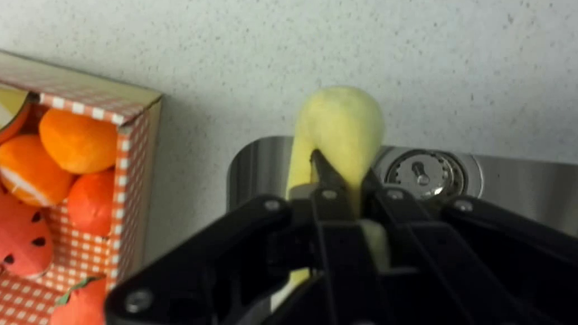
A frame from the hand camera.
When the soft pale-yellow banana plush toy is spotted before the orange at (34, 177) during a straight side-to-side glance across the photo, toward which side, left or right, is the glance moving?
1: right
2: left
Answer: 2
Reading across the image the way English is read, which one comes earlier, the orange at (34, 177) or the soft pale-yellow banana plush toy?
1: the orange
2: the soft pale-yellow banana plush toy
Answer: 1
With y measured upward from the image's bottom edge, which of the soft pale-yellow banana plush toy or the orange at (34, 177) comes first when sorting by y descending?
1: the orange
2: the soft pale-yellow banana plush toy
Answer: 2
A shout from the camera bounces off each object. Which of the orange at (34, 177) or the soft pale-yellow banana plush toy sends its echo back quicker?
1: the soft pale-yellow banana plush toy
2: the orange
Answer: 1
If the soft pale-yellow banana plush toy and the orange at (34, 177) swapped places, would the soft pale-yellow banana plush toy end up farther from the camera than it is now?
1: no
2: yes
Answer: 2
